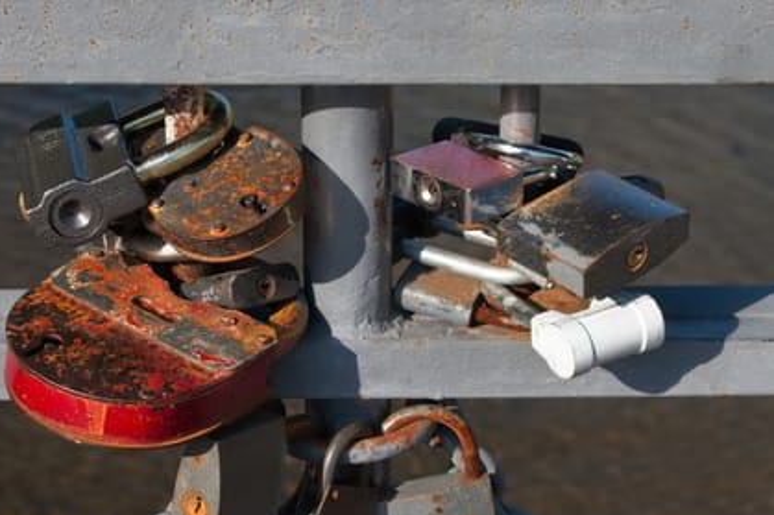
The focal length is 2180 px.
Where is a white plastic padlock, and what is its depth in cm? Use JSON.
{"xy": [597, 333], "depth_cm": 68.9}
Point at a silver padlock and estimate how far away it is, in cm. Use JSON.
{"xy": [593, 233], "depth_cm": 67.9}
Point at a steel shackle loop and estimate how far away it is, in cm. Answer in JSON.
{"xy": [183, 144], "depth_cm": 68.8}
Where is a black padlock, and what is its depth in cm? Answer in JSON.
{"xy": [102, 167], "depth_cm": 68.5}
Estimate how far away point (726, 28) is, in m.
0.638
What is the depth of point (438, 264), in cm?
73.5
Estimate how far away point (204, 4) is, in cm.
62.9
